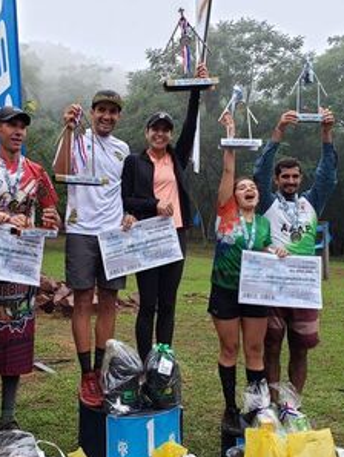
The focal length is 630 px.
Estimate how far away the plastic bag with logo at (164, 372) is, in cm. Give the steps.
Edge pixels: (161, 344), (161, 409)
Actual size: about 35.8 cm
Size in pixels = 409 - 344 = 65 px
Distance = focal length * actual size / size in pixels = 630 * 35.8 / 65 = 347.0 cm
